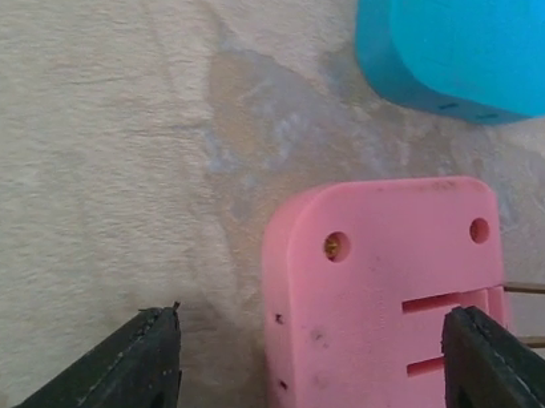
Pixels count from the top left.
In this shot, the vertical image direction of the cyan plug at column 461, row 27 with respect to the pink adapter is up.
From the camera's view, the hand is located, with respect to the pink adapter, on the left.
From the camera's view, the hand is located, with respect to the cyan plug, on the left.
